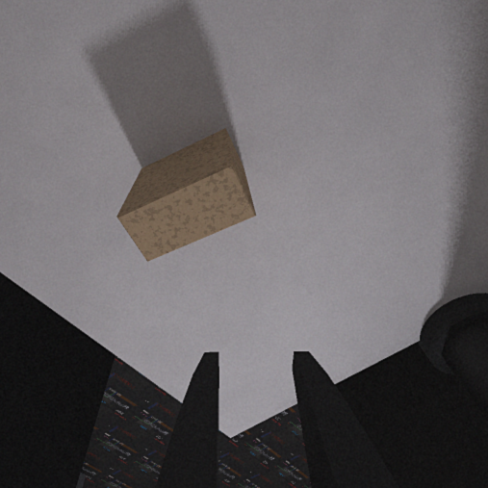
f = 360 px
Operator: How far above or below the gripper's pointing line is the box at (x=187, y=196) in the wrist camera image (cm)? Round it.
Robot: Up by 2 cm
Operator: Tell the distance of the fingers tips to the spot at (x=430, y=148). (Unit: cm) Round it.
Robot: Approximately 23 cm
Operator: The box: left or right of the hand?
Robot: Left
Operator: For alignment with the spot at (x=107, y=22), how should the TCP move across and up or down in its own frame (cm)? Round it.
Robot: Left by 8 cm, up by 10 cm
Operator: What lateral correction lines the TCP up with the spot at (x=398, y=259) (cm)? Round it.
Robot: Right by 14 cm
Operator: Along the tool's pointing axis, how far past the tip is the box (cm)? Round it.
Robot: Approximately 9 cm
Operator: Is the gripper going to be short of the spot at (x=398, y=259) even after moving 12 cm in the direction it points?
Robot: Yes
